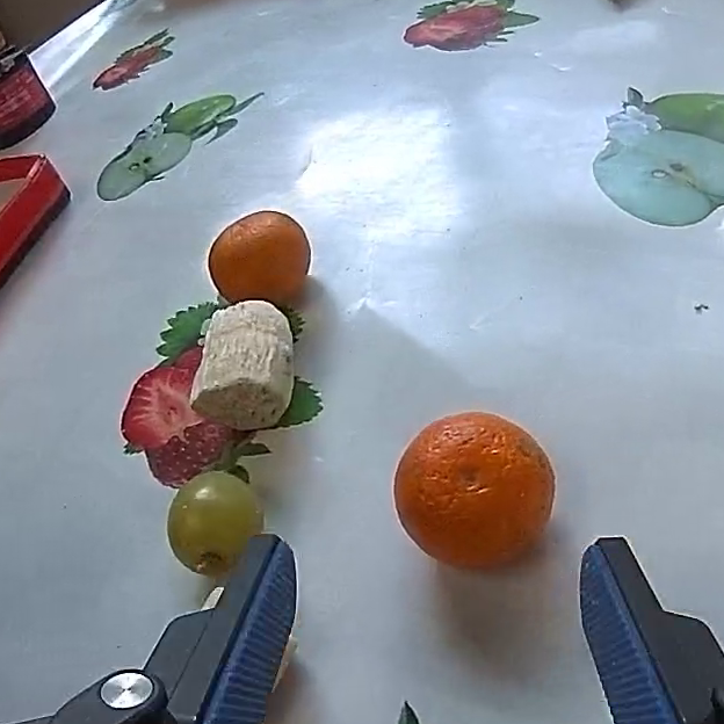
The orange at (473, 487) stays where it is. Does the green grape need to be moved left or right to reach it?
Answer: right
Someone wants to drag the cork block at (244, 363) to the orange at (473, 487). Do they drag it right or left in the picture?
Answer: right
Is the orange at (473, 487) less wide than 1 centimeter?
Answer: no
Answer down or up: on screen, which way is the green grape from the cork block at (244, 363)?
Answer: down
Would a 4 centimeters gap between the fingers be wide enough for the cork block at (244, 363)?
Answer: yes
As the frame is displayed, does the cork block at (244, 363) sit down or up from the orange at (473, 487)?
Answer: up
